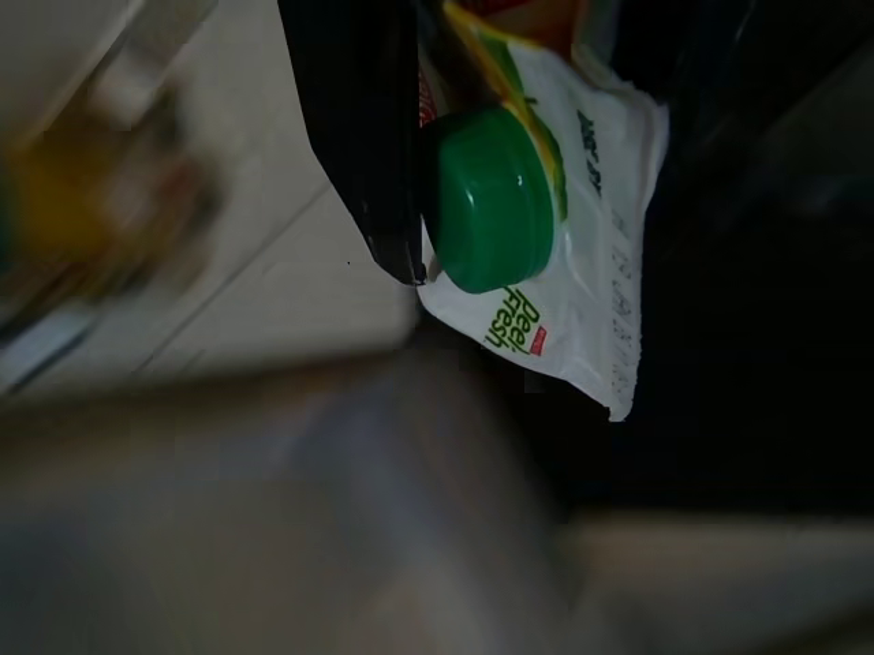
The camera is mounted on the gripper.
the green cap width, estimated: 1.8 centimeters
